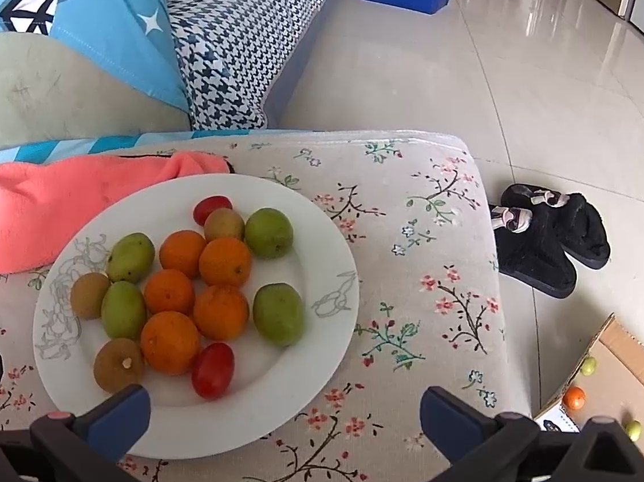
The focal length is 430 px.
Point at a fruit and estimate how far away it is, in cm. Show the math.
Pixel: (199, 300)
Edges: (193, 312), (248, 315)
Size in the image = sqrt((248 - 193)^2 + (315 - 312)^2) = 55 px
Physical size: about 2.9 cm
Distance from the camera = focal length * physical size / size in the image = 430 * 2.9 / 55 = 22.7 cm
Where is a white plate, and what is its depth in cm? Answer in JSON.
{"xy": [325, 260], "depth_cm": 25.9}
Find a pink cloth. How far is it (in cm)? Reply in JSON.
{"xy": [27, 214], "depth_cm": 29.3}
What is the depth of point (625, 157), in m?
0.822
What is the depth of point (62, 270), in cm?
26.6
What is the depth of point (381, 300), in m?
0.255
